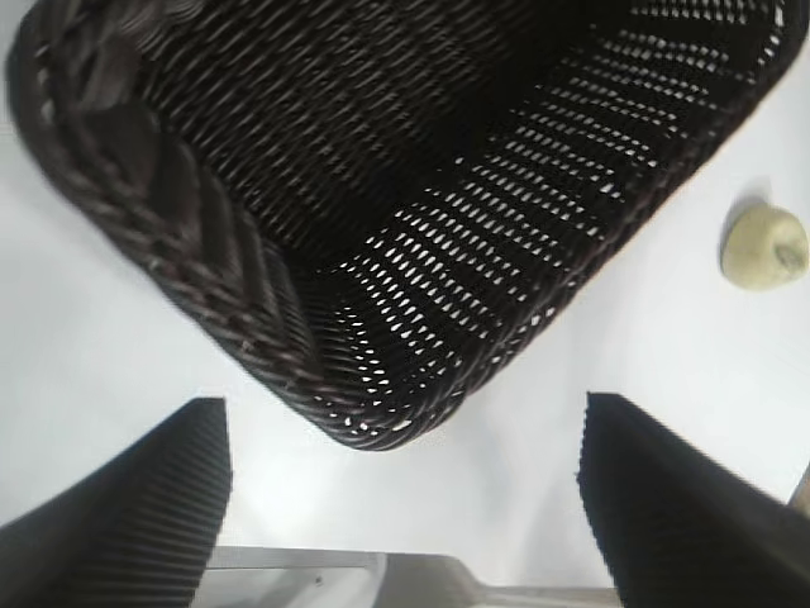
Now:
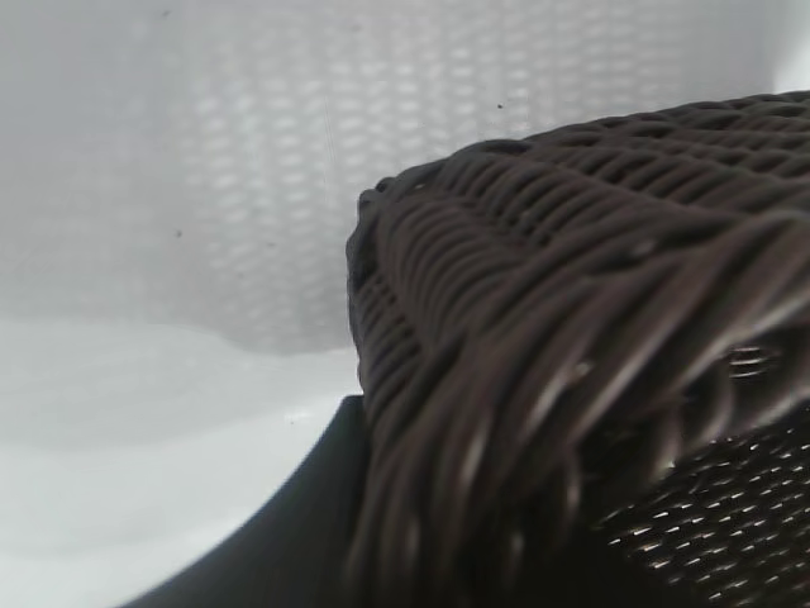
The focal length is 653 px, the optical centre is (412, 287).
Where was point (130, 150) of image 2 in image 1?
out of view
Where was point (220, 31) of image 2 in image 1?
out of view
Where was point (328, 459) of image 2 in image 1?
on the gripper
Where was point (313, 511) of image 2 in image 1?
on the gripper
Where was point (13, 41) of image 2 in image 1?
out of view
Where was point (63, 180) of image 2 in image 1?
out of view
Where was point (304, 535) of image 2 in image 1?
on the gripper
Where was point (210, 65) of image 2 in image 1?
out of view
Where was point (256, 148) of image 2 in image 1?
out of view
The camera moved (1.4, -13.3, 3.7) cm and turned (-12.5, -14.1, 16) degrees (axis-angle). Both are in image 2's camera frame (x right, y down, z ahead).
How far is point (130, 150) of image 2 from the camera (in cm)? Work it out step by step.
Match in image 1: out of view, so can't triangulate
Depth by eye ≈ 19.4 cm
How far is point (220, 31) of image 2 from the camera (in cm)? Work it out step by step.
Match in image 1: out of view, so can't triangulate
Depth by eye ≈ 19.0 cm
